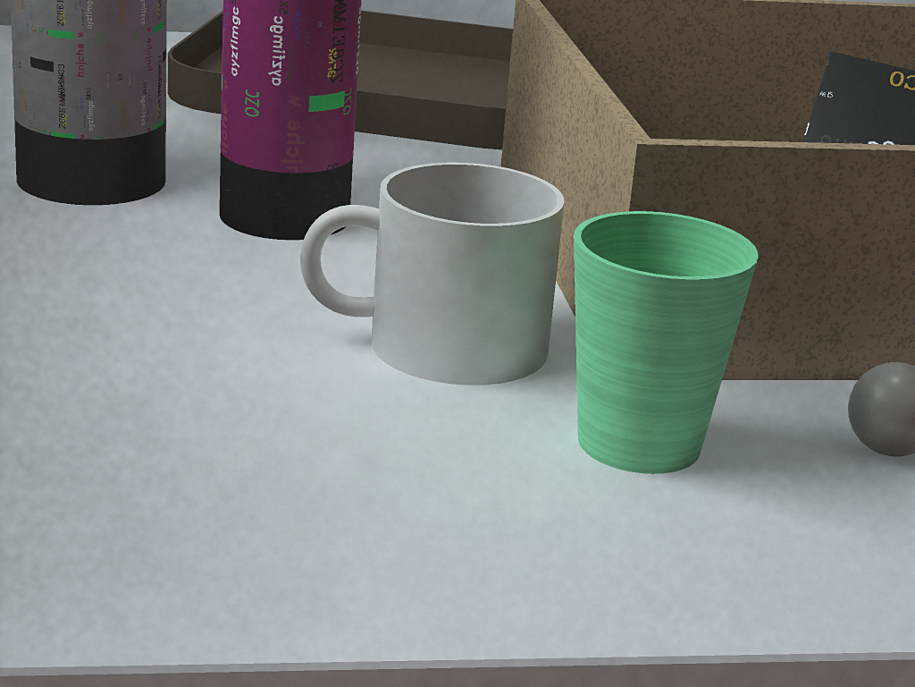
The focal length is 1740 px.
- more remote of the ball @ x=885, y=409 and the point at x=457, y=83: The point at x=457, y=83
- distance between the ball @ x=885, y=409 and the cup @ x=654, y=334: 12 cm
- camera depth of the cup @ x=654, y=334: 72 cm
- the mug @ x=453, y=271 to the point at x=766, y=61 dist: 38 cm
- the point at x=630, y=189 observed depth: 81 cm
- the mug @ x=453, y=271 distance to camera: 80 cm
